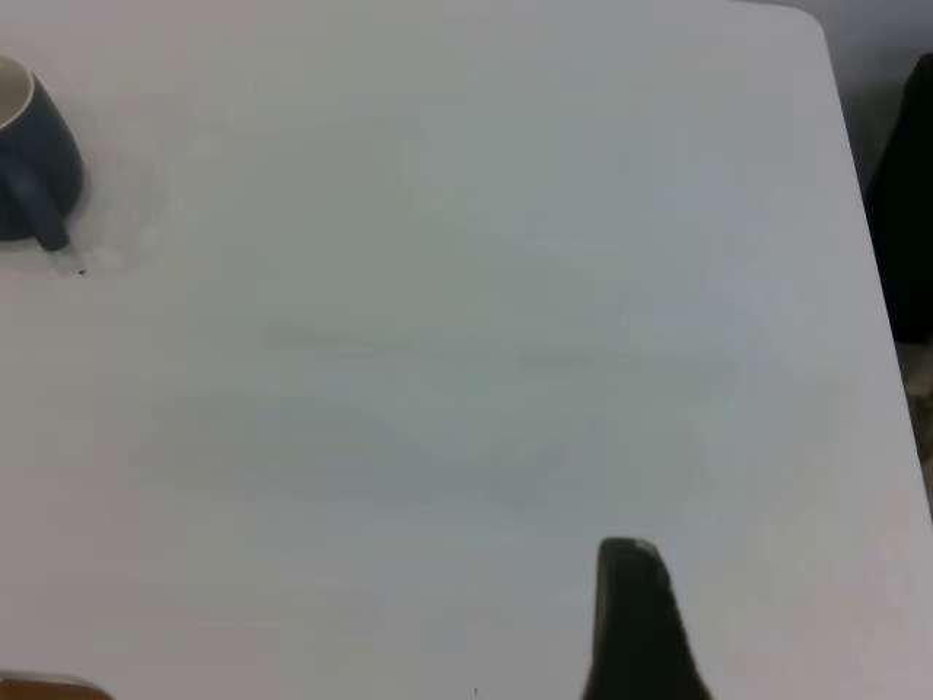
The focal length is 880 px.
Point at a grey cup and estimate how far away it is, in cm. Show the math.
Location: (32, 145)
Endpoints: (42, 86), (42, 245)
Span in pixels = 245 - 86 = 159 px
Physical span: about 9.3 cm
Depth = focal length * physical span / span in pixels = 880 * 9.3 / 159 = 51.5 cm
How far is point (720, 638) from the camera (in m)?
0.46
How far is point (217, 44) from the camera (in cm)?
66.2
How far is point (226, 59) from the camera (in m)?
0.65
